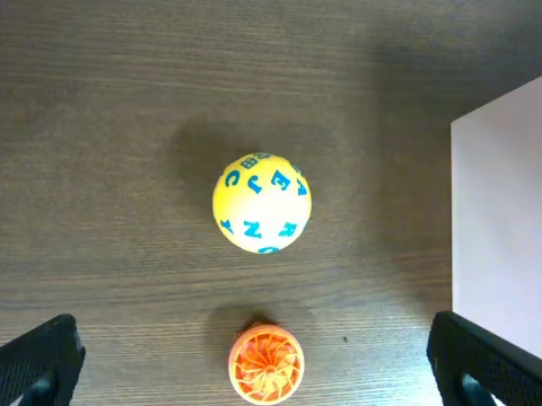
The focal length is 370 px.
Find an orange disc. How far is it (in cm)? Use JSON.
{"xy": [265, 364], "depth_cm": 24.4}
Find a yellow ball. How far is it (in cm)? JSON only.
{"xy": [261, 196], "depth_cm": 22.0}
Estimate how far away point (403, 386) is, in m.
0.282
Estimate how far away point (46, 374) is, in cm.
8.0
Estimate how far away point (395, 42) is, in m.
0.316
